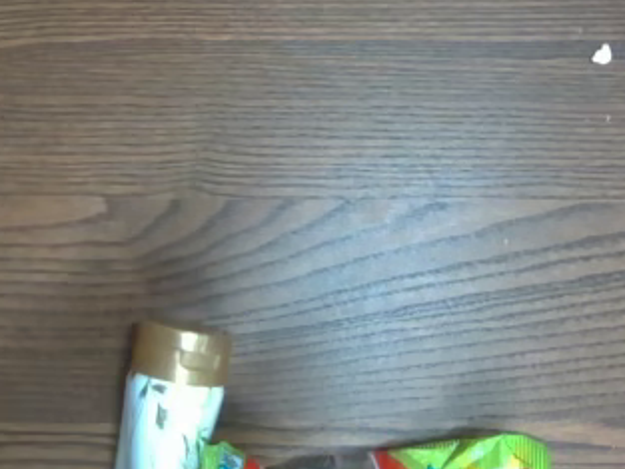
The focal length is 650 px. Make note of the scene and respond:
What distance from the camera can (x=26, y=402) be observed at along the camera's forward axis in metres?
0.332

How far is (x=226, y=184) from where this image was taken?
1.169ft

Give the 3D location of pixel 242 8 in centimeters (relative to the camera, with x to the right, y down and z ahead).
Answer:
(-4.0, -12.6, 36.9)

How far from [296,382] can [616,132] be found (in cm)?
22.6

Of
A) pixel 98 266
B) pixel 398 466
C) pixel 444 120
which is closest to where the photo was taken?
pixel 398 466

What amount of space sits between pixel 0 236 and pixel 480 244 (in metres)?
0.262

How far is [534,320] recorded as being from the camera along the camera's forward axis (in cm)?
36.2

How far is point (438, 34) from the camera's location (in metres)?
0.377

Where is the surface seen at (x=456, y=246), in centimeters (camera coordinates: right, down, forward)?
(7.8, 0.7, 36.3)

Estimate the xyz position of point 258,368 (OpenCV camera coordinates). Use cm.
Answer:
(-3.0, 7.2, 34.6)

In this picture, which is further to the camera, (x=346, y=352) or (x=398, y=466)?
(x=346, y=352)

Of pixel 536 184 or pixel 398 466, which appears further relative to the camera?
pixel 536 184

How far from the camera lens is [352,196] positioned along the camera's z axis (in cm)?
36.2

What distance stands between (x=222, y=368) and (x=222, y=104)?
0.146 metres

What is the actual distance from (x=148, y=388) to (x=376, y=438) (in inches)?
5.07

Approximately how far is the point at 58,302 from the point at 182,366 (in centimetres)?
9.3

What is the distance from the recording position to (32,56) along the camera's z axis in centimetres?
35.5

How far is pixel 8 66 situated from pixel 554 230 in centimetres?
31.6

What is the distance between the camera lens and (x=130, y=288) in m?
0.345

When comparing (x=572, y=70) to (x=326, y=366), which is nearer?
(x=326, y=366)

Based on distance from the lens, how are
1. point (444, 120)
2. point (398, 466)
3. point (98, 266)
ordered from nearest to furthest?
point (398, 466), point (98, 266), point (444, 120)

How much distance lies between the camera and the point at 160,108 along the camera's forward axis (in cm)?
35.8

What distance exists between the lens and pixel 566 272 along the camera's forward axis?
0.367 metres
